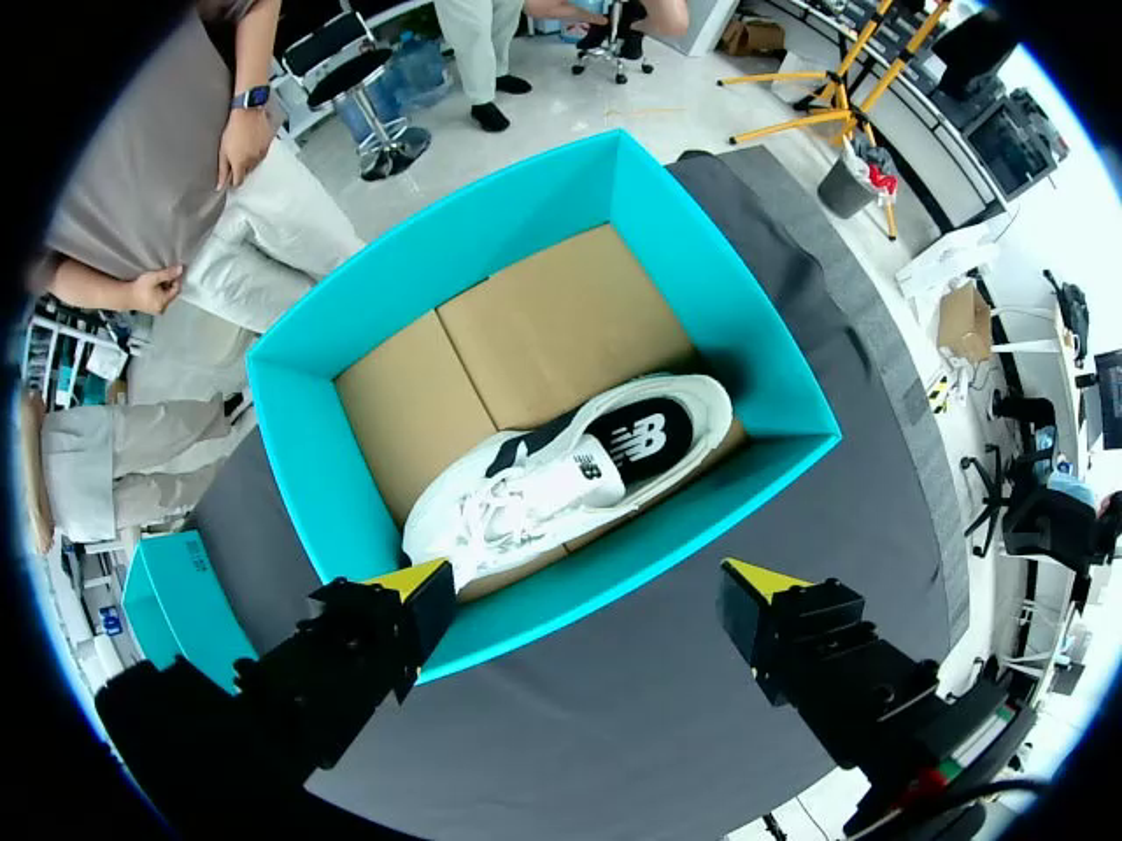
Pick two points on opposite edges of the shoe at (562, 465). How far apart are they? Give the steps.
Physical size ≈ 8.4 cm
Opposite edges: (543, 425), (592, 528)
Size in pixels = √((592 - 543)² + (528 - 425)²) = 114 px
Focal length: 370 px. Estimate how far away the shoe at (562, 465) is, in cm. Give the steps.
Depth = focal length × physical size / size in pixels = 370 × 8.4 / 114 = 27.3 cm
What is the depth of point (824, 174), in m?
1.242
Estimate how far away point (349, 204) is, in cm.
118.3
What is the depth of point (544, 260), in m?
0.353
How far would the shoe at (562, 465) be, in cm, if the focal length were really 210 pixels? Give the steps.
Depth = focal length × physical size / size in pixels = 210 × 8.4 / 114 = 15.5 cm
